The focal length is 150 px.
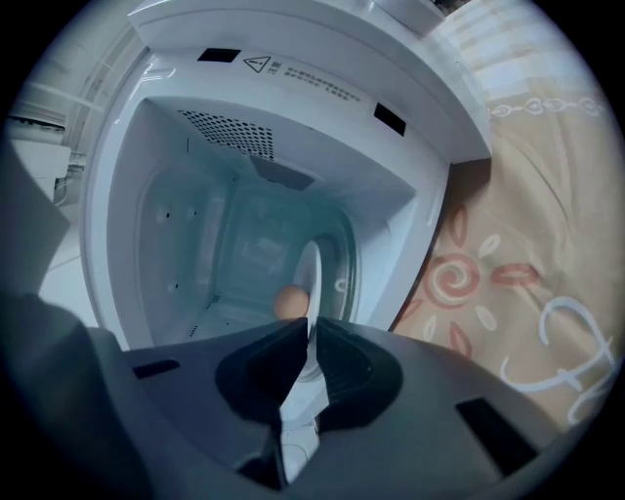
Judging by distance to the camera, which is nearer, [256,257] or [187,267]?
[187,267]

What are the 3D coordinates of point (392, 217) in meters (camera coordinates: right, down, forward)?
(0.059, -0.023, 0.100)

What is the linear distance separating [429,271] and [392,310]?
1.99 inches

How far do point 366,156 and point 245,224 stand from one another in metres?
0.28

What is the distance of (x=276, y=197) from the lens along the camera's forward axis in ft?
0.92

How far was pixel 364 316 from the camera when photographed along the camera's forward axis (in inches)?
4.23

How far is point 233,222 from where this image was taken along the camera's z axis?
0.28 metres

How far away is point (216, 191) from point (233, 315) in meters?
0.26

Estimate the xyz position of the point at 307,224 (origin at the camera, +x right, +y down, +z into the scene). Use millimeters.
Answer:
(-11, -49, 294)

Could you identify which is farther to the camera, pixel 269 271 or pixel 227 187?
pixel 269 271

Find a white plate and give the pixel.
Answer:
[311, 283]

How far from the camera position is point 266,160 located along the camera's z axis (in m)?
0.13

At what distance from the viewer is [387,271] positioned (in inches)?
3.82

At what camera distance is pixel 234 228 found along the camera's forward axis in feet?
0.94

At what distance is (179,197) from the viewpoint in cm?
14.8

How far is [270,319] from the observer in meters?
0.33

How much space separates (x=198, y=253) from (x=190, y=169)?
6.10 inches

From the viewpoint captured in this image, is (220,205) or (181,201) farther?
(220,205)
